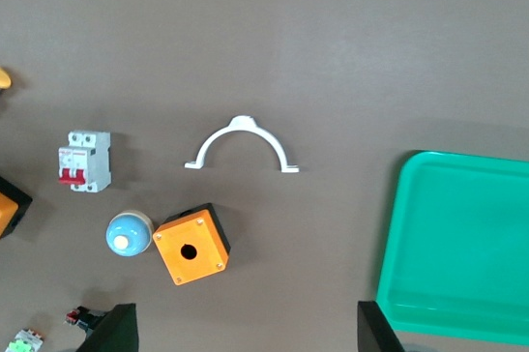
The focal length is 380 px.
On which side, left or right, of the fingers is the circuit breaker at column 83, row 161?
left
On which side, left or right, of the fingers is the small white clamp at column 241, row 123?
left
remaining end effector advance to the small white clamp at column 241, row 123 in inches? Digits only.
13.4
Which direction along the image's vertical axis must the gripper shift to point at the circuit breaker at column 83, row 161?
up
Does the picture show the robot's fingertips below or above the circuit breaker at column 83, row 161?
below
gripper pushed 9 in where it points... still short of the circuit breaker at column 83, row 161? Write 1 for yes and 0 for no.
1
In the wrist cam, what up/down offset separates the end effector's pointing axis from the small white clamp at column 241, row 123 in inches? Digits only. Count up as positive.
3.4
